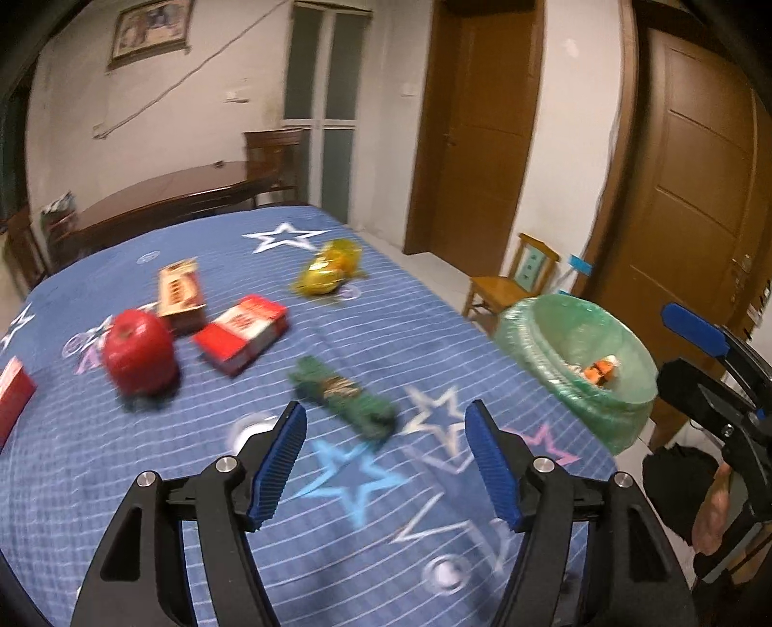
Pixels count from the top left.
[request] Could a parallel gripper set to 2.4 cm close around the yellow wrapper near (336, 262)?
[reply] No.
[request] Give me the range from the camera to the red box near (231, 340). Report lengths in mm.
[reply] Approximately 232 mm.
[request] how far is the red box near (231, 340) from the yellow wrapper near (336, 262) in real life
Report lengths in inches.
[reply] Approximately 6.3 in.
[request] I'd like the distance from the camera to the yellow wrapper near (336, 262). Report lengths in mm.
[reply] Approximately 342 mm.
